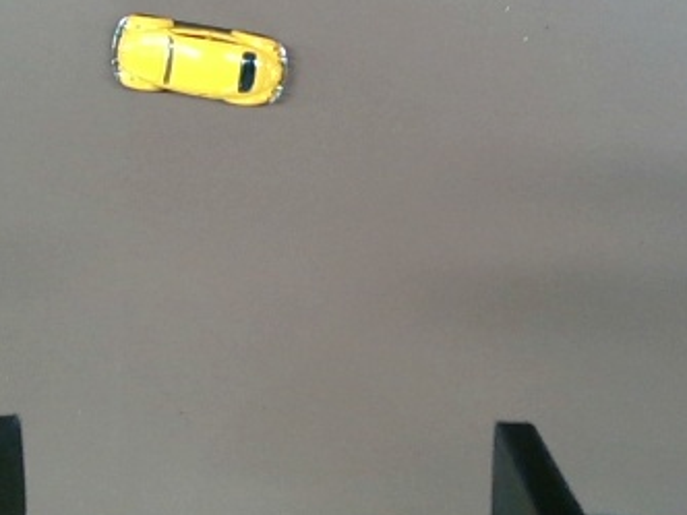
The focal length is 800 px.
1. How far the fingers are from the yellow beetle car @ (x=158, y=52)?
0.369 m.
